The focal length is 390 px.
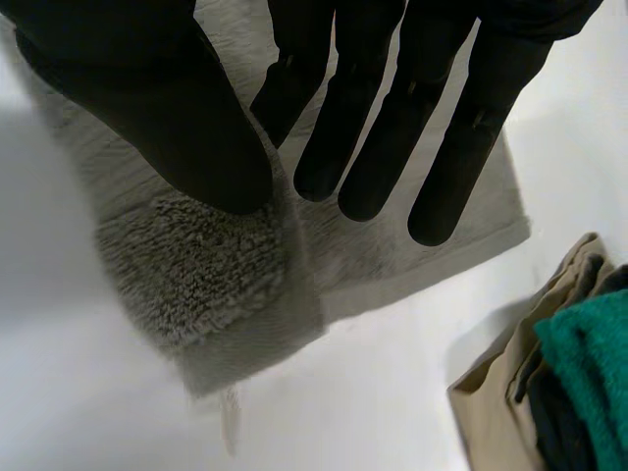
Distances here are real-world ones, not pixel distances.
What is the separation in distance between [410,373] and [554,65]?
0.358 meters

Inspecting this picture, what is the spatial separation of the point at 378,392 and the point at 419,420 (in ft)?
0.133

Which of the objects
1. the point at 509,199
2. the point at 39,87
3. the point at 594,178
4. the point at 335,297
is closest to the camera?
the point at 39,87

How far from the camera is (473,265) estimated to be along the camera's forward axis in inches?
11.44

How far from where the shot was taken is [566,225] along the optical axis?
1.226 ft

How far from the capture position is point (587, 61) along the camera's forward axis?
451 millimetres

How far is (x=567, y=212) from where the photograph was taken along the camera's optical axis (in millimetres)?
378

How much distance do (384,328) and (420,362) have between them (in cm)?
3.9

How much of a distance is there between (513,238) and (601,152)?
0.718ft

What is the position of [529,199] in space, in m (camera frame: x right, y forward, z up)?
(0.194, 0.341, 0.029)

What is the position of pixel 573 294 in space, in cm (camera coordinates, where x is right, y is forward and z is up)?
(22.7, 33.0, -5.4)

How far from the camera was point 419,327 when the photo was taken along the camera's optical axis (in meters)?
0.256

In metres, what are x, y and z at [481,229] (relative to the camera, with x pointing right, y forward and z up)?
(0.133, 0.300, 0.002)

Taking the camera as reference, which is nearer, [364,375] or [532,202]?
[364,375]

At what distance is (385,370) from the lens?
238mm

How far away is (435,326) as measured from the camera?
0.864 feet

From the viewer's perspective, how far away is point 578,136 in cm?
40.7

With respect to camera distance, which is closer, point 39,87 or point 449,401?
point 39,87

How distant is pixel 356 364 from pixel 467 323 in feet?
0.337

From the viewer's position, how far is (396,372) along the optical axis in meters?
0.243

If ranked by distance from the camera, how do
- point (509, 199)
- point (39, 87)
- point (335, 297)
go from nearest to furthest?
1. point (39, 87)
2. point (335, 297)
3. point (509, 199)

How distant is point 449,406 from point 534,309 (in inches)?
4.19
